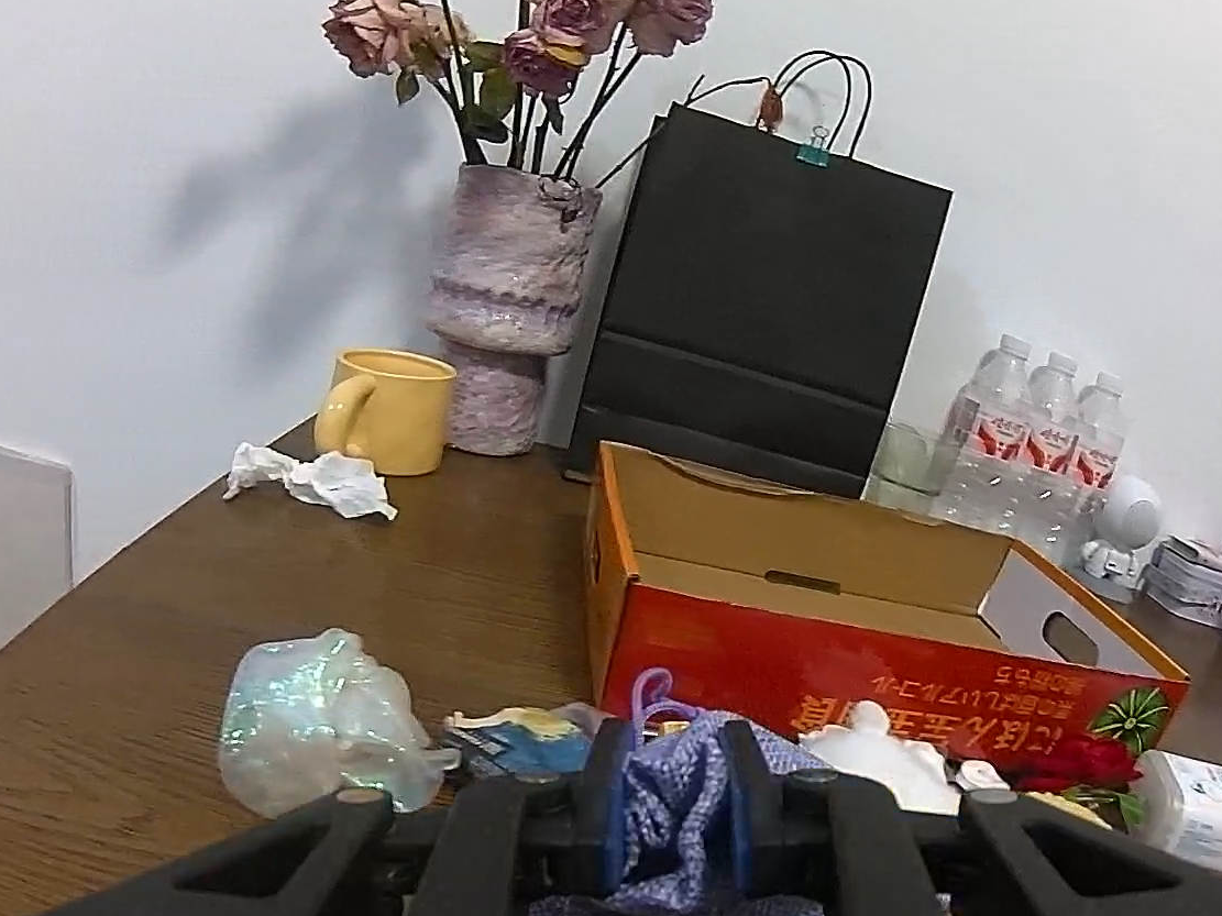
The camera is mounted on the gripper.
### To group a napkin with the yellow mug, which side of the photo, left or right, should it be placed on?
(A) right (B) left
B

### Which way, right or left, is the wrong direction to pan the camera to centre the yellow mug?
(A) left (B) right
B

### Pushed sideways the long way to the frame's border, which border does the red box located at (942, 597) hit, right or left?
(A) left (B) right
A

